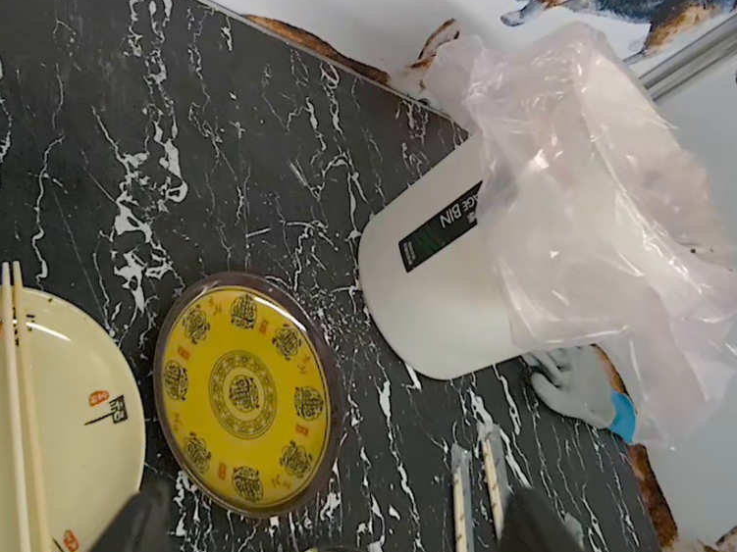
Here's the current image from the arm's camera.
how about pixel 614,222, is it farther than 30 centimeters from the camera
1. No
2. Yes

2.

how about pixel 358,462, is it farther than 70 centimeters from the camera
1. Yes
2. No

2.

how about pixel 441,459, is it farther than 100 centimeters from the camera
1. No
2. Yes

1.

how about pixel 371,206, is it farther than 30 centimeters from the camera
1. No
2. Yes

2.

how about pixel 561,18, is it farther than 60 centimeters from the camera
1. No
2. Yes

2.

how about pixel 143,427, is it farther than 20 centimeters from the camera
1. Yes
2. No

1.

